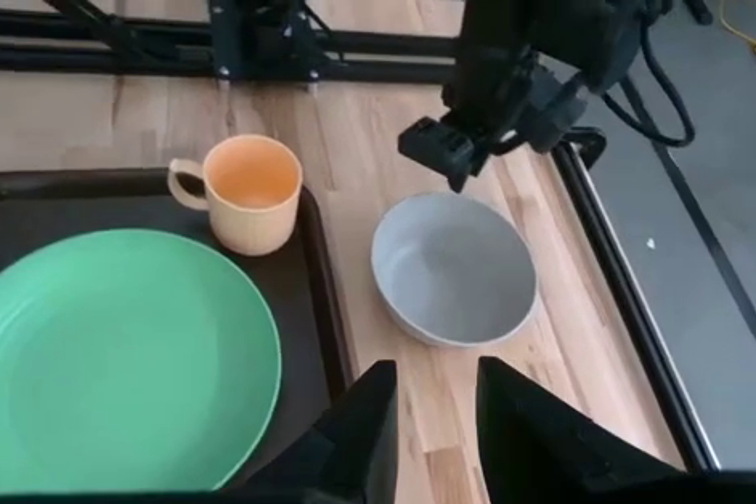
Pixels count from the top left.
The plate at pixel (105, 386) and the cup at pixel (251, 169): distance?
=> 23.4 centimetres
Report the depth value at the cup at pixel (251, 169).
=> 50.2 centimetres
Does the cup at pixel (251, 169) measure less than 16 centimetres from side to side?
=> yes
